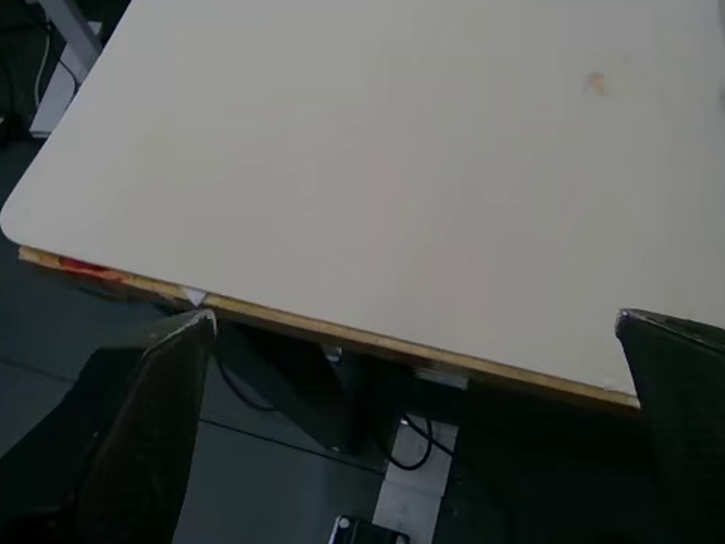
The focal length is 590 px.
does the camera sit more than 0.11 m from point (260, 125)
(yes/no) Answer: Yes
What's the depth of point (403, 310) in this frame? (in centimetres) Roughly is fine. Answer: 20 cm
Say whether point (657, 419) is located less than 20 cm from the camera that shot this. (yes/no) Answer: Yes
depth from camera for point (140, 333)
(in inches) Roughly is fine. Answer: 4 in
